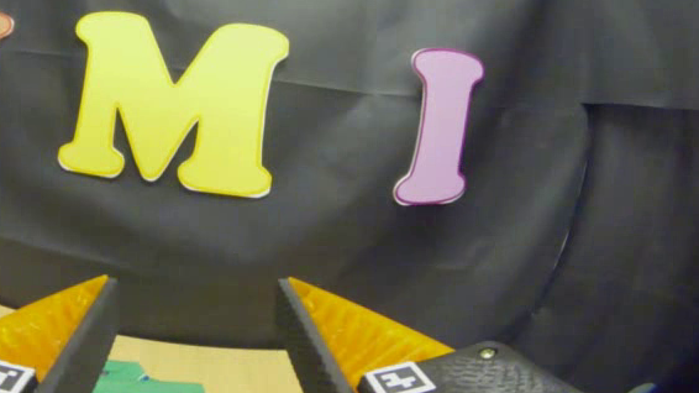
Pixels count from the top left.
Input: Is it the case that the surface at (172, 99) is closer to the camera than the surface at (376, 87)? Return a boolean.
Output: true
Input: The surface at (183, 350) and the surface at (29, 207): which is further from the camera?
Output: the surface at (183, 350)
Input: Can you estimate how far the surface at (183, 350) is from the surface at (390, 36) in inches? A rough figure will do. Spell it out.
Output: twenty-nine inches
Input: Which one's nearer, the surface at (390, 36) or the surface at (47, 125)?
Output: the surface at (47, 125)
Input: Depth of the surface at (238, 232) from the viewer in inches? A rough figure will do. Spell it out.
Output: twenty-four inches
Input: How far are the surface at (172, 99) and the surface at (238, 232) from each other in inches? A rough figure will do. Spell it out.
Output: ten inches
Input: Roughly how far is the surface at (47, 125) from the surface at (376, 87) in the actual scene in inches? A rough figure will do. Spell it out.
Output: twenty-two inches
